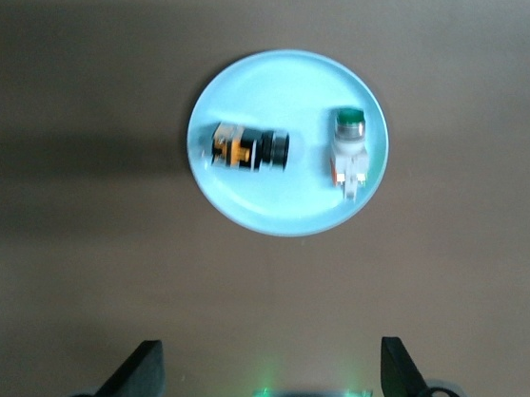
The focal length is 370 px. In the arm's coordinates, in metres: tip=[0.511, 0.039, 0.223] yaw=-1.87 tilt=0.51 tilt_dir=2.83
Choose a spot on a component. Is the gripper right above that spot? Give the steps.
Component: at (243, 146)
Where the gripper would land: (286, 151)
Gap right in the picture ~ -0.037 m
Gap up in the picture ~ 0.008 m
Picture right, in the arm's axes = (cos(yaw), sin(yaw)) = (cos(-1.87), sin(-1.87)) = (-0.295, -0.956)
Picture up, in the arm's axes = (-sin(yaw), cos(yaw)) = (0.956, -0.295)
Move = gap right * picture right + gap up * picture up = -0.037 * (-0.295, -0.956) + 0.008 * (0.956, -0.295) = (0.019, 0.033) m
Goal = tip + move = (0.511, 0.039) + (0.019, 0.033) = (0.530, 0.072) m
Length of the move = sqrt(0.019**2 + 0.033**2) = 0.038 m
Lined up (within 0.02 m)? 0.038 >= 0.02, so no
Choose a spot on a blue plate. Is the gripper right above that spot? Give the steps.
Blue plate: at (291, 91)
Where the gripper would land: (286, 151)
Gap right in the picture ~ 0.006 m
Gap up in the picture ~ 0.046 m
Picture right, in the arm's axes = (cos(yaw), sin(yaw)) = (cos(-1.87), sin(-1.87)) = (-0.295, -0.956)
Picture up, in the arm's axes = (-sin(yaw), cos(yaw)) = (0.956, -0.295)
Move = gap right * picture right + gap up * picture up = 0.006 * (-0.295, -0.956) + 0.046 * (0.956, -0.295) = (0.042, -0.019) m
Goal = tip + move = (0.511, 0.039) + (0.042, -0.019) = (0.553, 0.020) m
Length of the move = sqrt(0.042**2 + (-0.019)**2) = 0.046 m
Lined up (within 0.02 m)? 0.046 >= 0.02, so no
